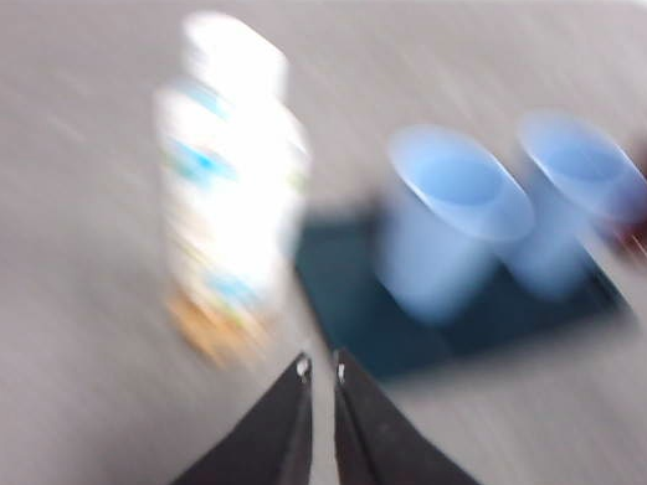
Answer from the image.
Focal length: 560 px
Estimate how far from the lens the worktop seen at (31, 246) is. In millimeters, please.
I'd say 425 mm.

distance from the worktop seen at (31, 246) to the upright pale tea bottle seen at (231, 170)? In millimeters, please.
Close to 246 mm.

How much greater is the camera distance to point (436, 73) than to the upright pale tea bottle seen at (231, 170)? In millimeters, please.
Looks like 457 mm.

Order point (581, 78) and point (466, 262) by distance to the camera: which is closest?
I'd say point (466, 262).

How far is point (258, 75) from where the picture was taken? In millimeters, please.
245 mm or so.

